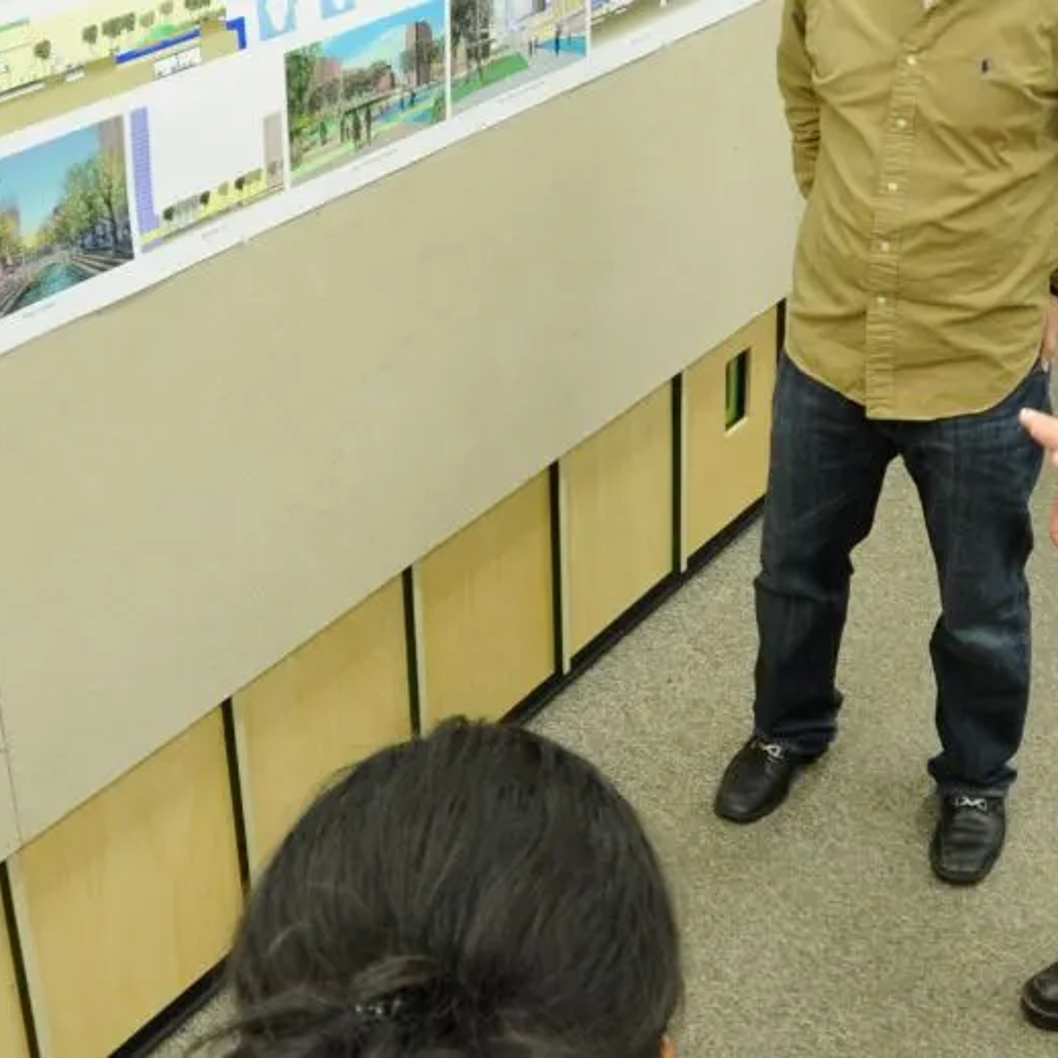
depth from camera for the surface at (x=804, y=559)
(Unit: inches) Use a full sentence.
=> The depth of the surface at (x=804, y=559) is 194.9 in.
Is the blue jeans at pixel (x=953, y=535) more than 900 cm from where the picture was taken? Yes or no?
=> no
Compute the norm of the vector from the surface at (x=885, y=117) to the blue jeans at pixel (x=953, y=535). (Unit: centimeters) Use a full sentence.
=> A straight line from the surface at (x=885, y=117) to the blue jeans at pixel (x=953, y=535) would be 79.0 cm long.
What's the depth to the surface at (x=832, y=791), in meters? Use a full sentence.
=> The surface at (x=832, y=791) has a depth from the camera of 5.301 m.
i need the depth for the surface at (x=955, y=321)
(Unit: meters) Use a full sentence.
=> The camera sees the surface at (x=955, y=321) at a depth of 4.464 m.
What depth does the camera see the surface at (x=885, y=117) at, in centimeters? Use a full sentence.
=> In camera coordinates, the surface at (x=885, y=117) has a depth of 438.0 cm.
